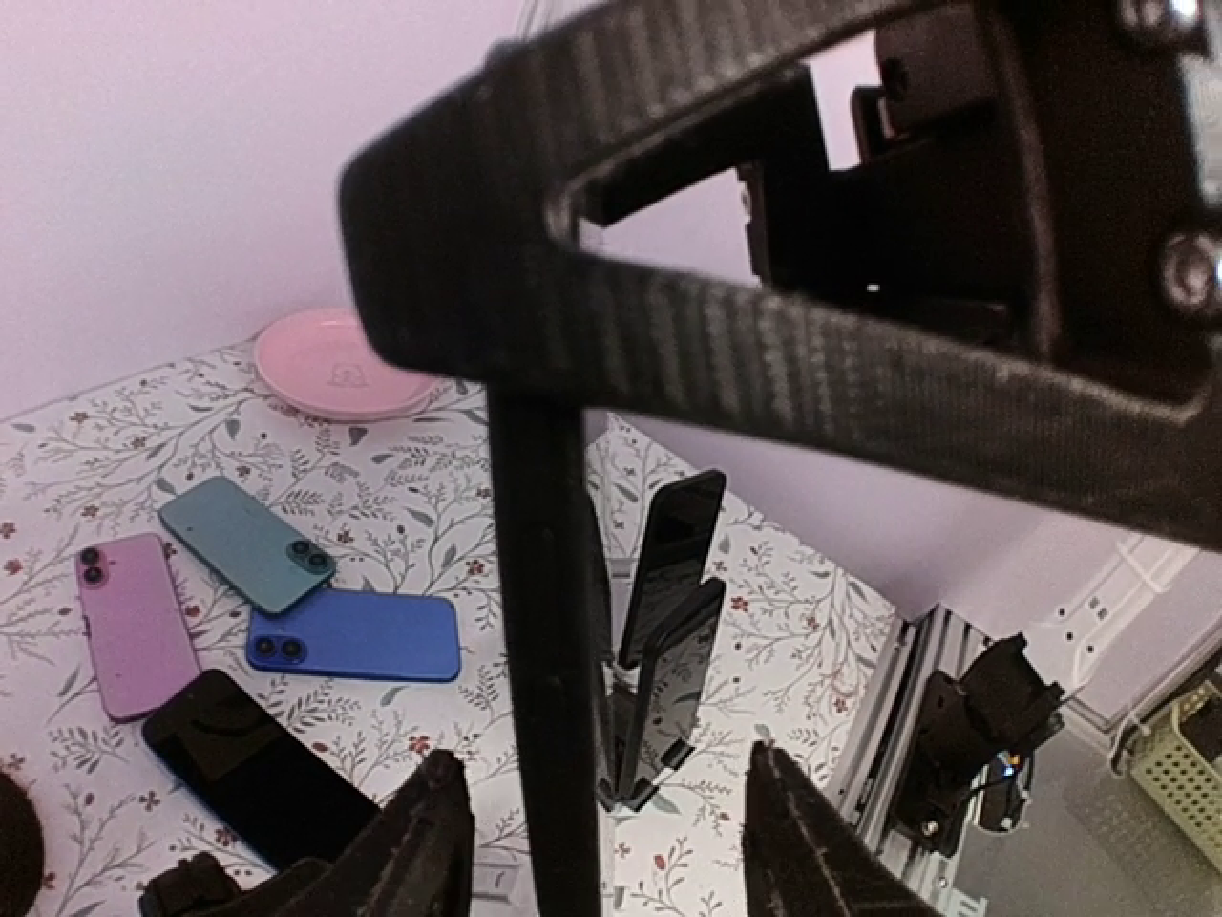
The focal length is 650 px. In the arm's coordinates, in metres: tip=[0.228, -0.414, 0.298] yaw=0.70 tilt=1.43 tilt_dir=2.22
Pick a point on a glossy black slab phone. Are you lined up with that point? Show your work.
Glossy black slab phone: at (264, 784)
Going straight down, the gripper lands at: (606, 779)
Offset right in the image ≈ -0.106 m
Offset up in the image ≈ 0.095 m
Image right, in the arm's axes = (cos(yaw), sin(yaw)) = (cos(0.70), sin(0.70)) = (0.765, 0.644)
Image up, in the arm's axes = (-sin(yaw), cos(yaw)) = (-0.644, 0.765)
Move = offset right × image right + offset up × image up = -0.106 × (0.765, 0.644) + 0.095 × (-0.644, 0.765) = (-0.142, 0.004) m
Goal = tip + move = (0.228, -0.414) + (-0.142, 0.004) = (0.086, -0.410) m
Distance to move = √((-0.142)² + 0.004²) = 0.142 m
Lined up (within 0.02 m)? 0.142 ≥ 0.02, so no
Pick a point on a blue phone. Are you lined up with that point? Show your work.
Blue phone: at (350, 635)
Going straight down, the gripper lands at: (606, 779)
Offset right in the image ≈ -0.086 m
Offset up in the image ≈ 0.218 m
Image right, in the arm's axes = (cos(yaw), sin(yaw)) = (cos(0.70), sin(0.70)) = (0.765, 0.644)
Image up, in the arm's axes = (-sin(yaw), cos(yaw)) = (-0.644, 0.765)
Move = offset right × image right + offset up × image up = -0.086 × (0.765, 0.644) + 0.218 × (-0.644, 0.765) = (-0.206, 0.111) m
Goal = tip + move = (0.228, -0.414) + (-0.206, 0.111) = (0.022, -0.303) m
Distance to move = √((-0.206)² + 0.111²) = 0.234 m
Lined up (within 0.02 m)? 0.234 ≥ 0.02, so no
